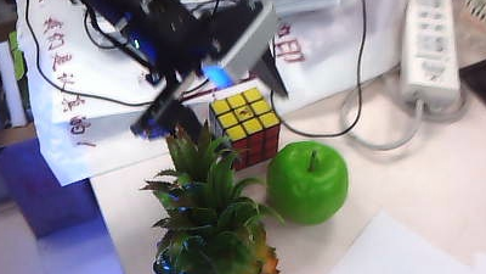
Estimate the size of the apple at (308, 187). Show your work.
Actual span ≈ 7.8 cm
Edges: (308, 141), (308, 223)
Span in pixels = 223 - 141 = 82 px
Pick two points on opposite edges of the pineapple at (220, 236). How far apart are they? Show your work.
Actual span ≈ 8.2 cm
Edges: (158, 244), (265, 231)
Span in pixels = √((265 - 158)² + (244 - 231)²) = 108 px
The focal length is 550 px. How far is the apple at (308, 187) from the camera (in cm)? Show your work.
Distance = focal length · actual span / span in pixels = 550 · 7.8 / 82 = 52.3 cm
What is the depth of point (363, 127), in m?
0.637
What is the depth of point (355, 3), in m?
0.692
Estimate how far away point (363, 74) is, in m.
0.645
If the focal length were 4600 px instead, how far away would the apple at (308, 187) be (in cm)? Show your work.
Distance = focal length · actual span / span in pixels = 4600 · 7.8 / 82 = 437.6 cm
